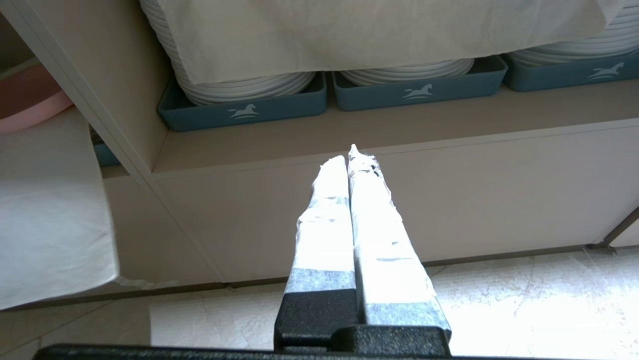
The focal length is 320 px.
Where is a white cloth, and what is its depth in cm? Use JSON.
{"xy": [58, 256], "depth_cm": 46.9}
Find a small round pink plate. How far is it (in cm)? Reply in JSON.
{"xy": [34, 99], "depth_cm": 47.1}
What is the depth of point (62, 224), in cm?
45.8
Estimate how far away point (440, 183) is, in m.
0.511
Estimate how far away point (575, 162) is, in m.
0.506
